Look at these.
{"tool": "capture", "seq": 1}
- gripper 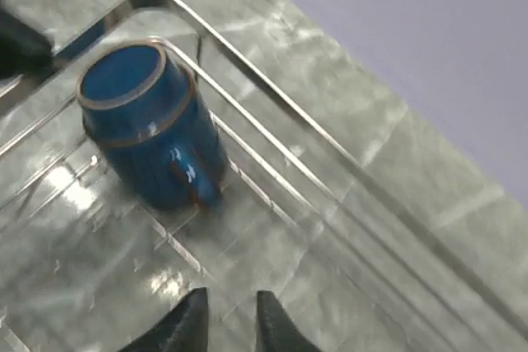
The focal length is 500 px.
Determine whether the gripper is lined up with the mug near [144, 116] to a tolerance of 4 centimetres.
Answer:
no
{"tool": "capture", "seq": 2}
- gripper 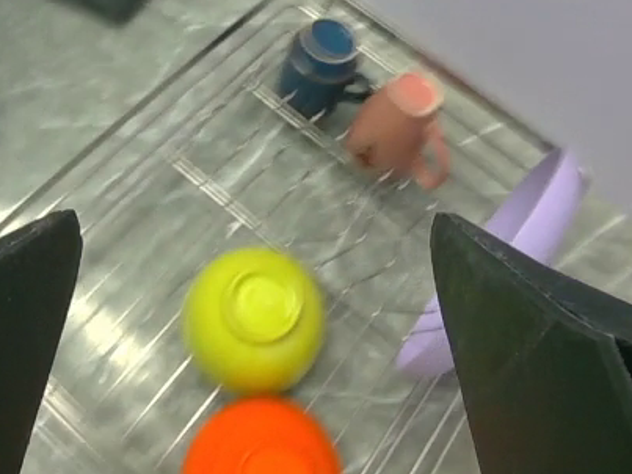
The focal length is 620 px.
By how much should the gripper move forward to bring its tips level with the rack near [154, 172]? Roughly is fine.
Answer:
~25 centimetres
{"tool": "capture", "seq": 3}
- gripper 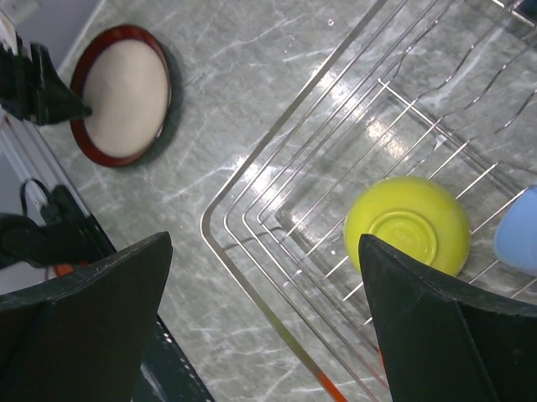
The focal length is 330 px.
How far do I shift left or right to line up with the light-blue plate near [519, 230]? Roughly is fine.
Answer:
right by 18 centimetres
